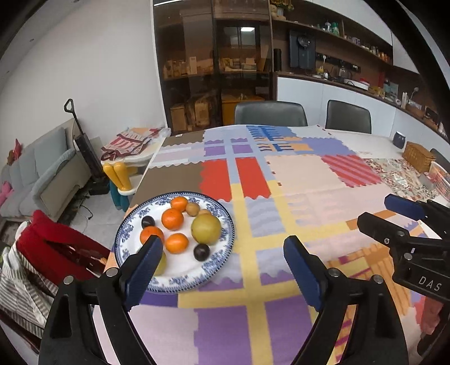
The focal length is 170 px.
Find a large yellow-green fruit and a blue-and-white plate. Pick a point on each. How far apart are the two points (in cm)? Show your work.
Large yellow-green fruit: pixel (205, 227), depth: about 25.3 cm
Blue-and-white plate: pixel (185, 273), depth: about 22.7 cm
Difference in the image plane: about 7.1 cm
Depth difference = 25.3 - 22.7 = 2.6 cm
Total distance = sqrt(difference in the image plane^2 + depth difference^2) = sqrt(7.1^2 + 2.6^2) = 7.6 cm
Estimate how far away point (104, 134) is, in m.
1.461
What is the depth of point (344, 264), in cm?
21.5
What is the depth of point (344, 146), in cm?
54.7
